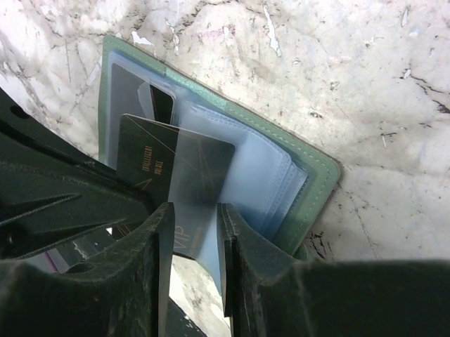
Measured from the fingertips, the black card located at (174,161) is 2.6 cm away.
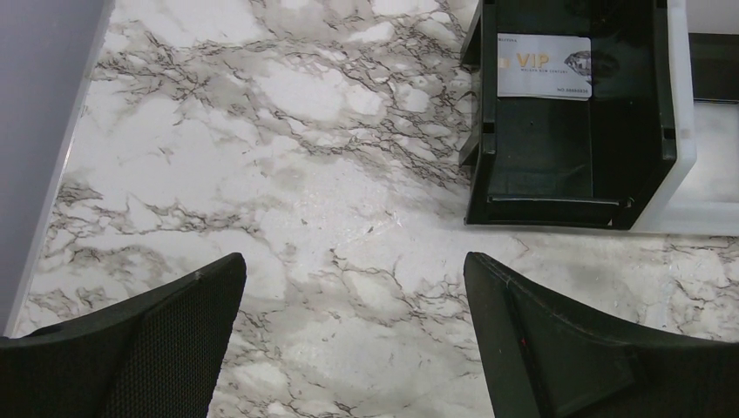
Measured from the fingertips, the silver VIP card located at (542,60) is 27.0 cm away.
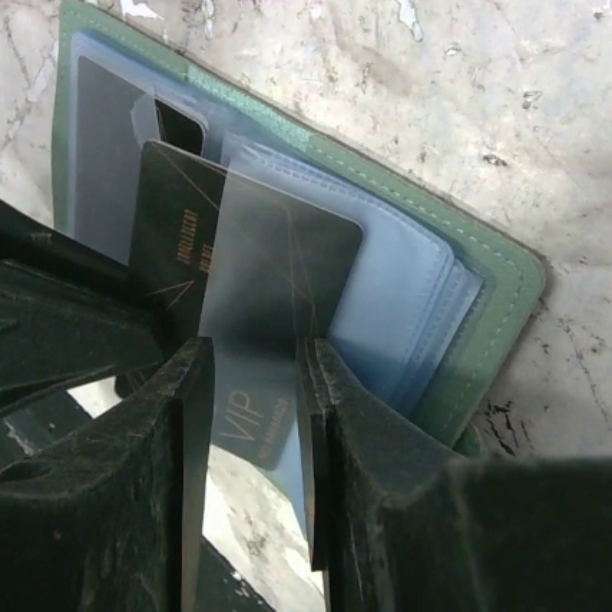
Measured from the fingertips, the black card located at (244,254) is 2.3 cm away.
